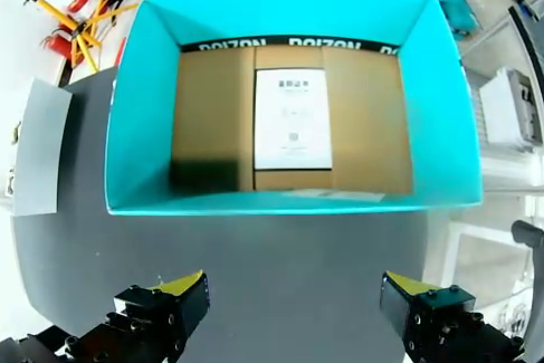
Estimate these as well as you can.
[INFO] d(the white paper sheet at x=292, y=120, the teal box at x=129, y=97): 23.4 centimetres.
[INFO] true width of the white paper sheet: 11.2 centimetres.
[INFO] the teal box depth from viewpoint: 21.4 centimetres.
